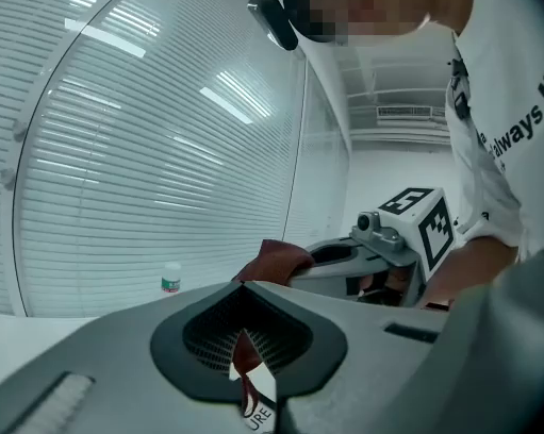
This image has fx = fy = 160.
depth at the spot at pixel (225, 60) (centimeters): 42.1
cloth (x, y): (273, 257)
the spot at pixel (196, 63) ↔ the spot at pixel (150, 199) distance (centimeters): 45.7
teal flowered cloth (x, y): Not in frame
